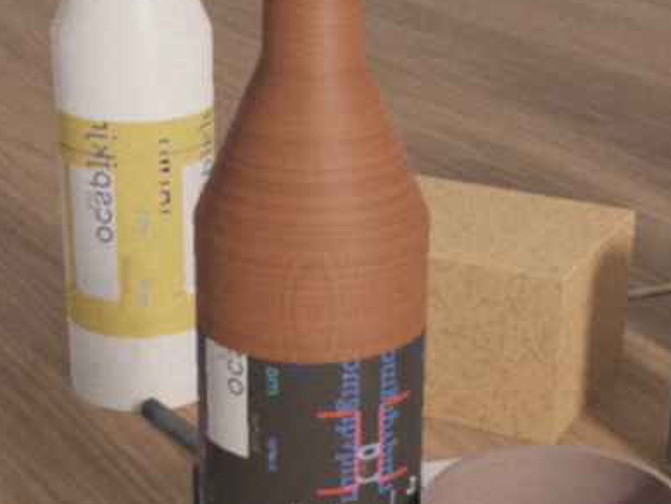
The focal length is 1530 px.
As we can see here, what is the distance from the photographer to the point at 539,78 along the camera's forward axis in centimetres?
143.6

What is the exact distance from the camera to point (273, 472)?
48.5cm

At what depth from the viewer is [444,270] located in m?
0.738

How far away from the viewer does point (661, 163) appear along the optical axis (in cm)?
118.7

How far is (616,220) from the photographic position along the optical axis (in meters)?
0.790

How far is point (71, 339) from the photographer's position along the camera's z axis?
786 millimetres

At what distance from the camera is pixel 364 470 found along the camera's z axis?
1.601 feet

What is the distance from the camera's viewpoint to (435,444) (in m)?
0.742

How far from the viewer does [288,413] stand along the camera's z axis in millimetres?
477
